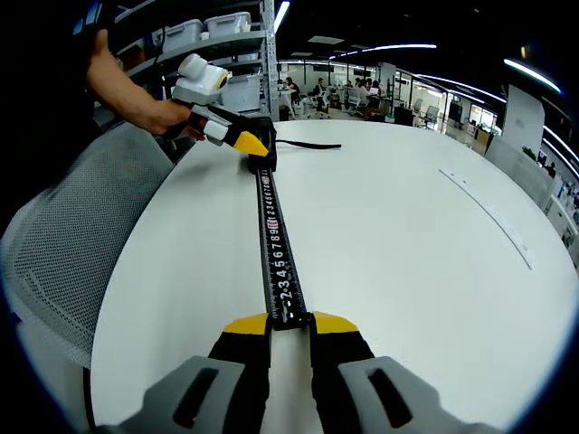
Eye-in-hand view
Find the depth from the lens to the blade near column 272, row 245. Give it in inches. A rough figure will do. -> Around 7 inches.
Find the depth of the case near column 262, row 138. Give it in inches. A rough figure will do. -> Around 11 inches.
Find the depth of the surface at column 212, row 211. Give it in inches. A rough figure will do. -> Around 9 inches.
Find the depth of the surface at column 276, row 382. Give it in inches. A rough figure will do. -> Around 4 inches.
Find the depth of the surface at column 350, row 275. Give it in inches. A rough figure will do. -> Around 6 inches.
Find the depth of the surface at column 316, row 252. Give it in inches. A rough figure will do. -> Around 7 inches.
